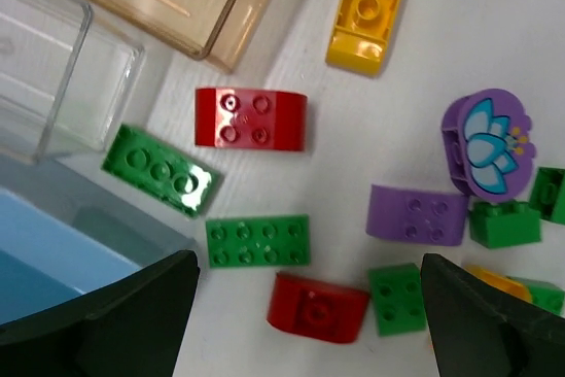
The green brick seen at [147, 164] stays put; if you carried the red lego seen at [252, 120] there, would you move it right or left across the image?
left
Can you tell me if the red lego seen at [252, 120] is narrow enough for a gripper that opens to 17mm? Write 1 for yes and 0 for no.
0
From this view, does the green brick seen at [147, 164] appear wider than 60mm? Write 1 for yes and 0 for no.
0
